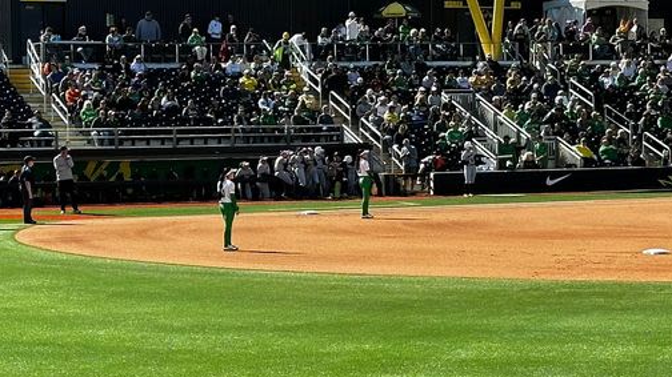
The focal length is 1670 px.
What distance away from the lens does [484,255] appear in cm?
3136

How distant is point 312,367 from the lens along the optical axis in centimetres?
1839

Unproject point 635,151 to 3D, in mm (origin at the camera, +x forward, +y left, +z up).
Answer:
(53420, -9620, 1202)

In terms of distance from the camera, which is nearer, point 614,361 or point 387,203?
point 614,361

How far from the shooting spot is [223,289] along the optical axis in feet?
84.8

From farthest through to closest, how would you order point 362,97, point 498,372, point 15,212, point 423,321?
point 362,97
point 15,212
point 423,321
point 498,372

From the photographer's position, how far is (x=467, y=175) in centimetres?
5032

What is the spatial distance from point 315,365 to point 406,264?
11.3 metres

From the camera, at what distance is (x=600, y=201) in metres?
46.4

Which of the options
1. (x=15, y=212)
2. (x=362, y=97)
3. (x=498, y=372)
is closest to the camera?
(x=498, y=372)

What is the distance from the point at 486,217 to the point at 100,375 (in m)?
23.4

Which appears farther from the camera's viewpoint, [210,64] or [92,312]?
[210,64]

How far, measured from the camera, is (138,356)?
1933 cm

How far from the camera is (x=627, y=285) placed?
25.7m

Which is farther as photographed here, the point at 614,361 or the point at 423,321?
the point at 423,321

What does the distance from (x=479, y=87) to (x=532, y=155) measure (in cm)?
513

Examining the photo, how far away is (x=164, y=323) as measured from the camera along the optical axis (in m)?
22.1

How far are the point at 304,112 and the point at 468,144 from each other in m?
5.52

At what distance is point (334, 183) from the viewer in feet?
164

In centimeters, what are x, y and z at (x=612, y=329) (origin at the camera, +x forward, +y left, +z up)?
(2065, -344, -176)

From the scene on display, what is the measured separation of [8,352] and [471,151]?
32713 mm

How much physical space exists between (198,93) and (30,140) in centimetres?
685

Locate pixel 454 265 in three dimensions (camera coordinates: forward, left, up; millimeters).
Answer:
(29494, -2092, -1371)
